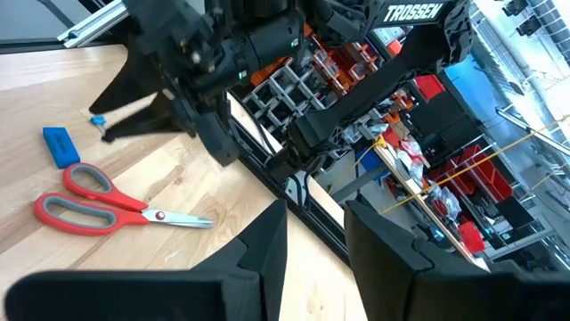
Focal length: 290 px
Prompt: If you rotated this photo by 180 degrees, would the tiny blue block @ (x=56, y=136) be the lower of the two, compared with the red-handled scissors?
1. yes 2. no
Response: 1.

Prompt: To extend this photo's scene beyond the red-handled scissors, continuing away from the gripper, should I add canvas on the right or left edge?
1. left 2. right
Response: 1.

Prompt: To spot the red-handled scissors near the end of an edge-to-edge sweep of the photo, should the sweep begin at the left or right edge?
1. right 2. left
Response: 1.

